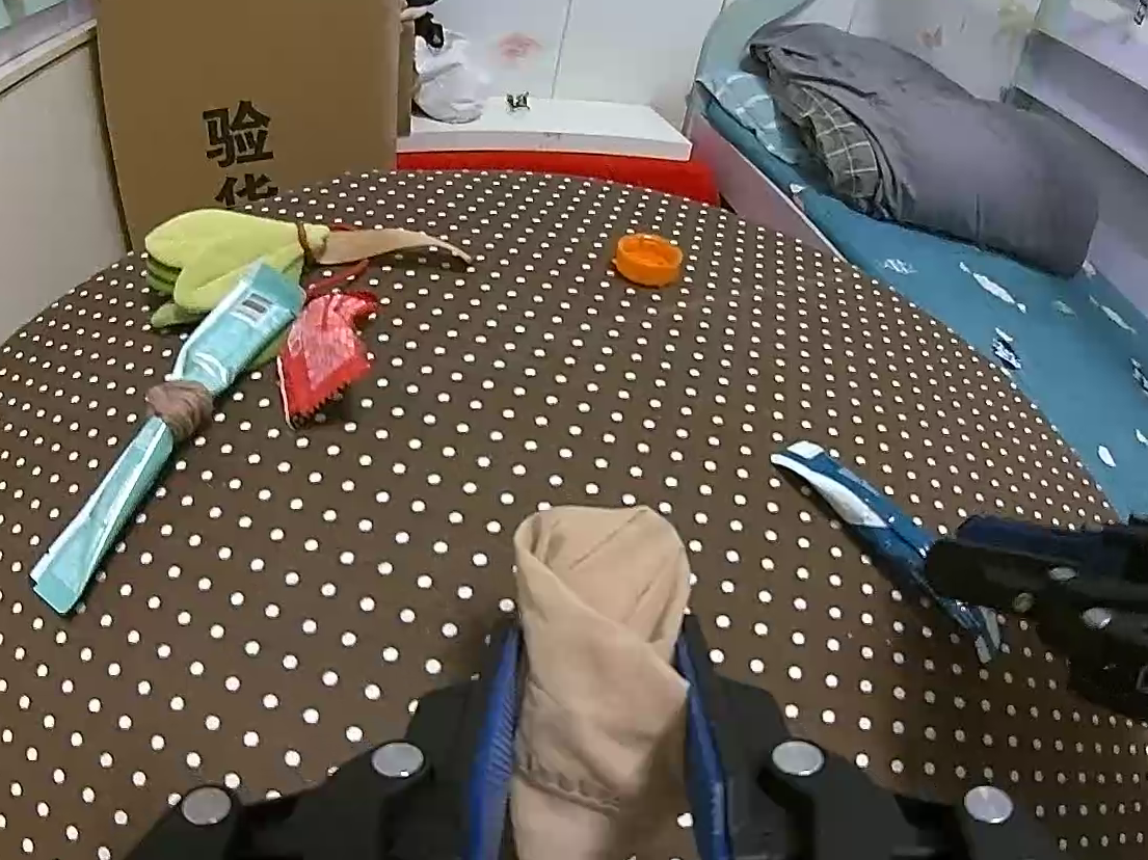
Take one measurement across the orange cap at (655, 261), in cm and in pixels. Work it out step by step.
Physical size ≈ 3.2 cm
Opposite edges: (613, 252), (682, 268)
Size in the image = √((682 − 613)² + (268 − 252)²) = 71 px
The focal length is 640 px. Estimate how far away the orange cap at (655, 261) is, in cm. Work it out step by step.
Depth = focal length × physical size / size in the image = 640 × 3.2 / 71 = 28.8 cm
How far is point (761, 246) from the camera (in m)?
0.335
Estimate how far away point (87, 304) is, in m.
0.224
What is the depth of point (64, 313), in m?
0.218
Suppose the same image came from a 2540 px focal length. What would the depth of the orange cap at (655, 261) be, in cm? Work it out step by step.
Depth = focal length × physical size / size in the image = 2540 × 3.2 / 71 = 114.5 cm
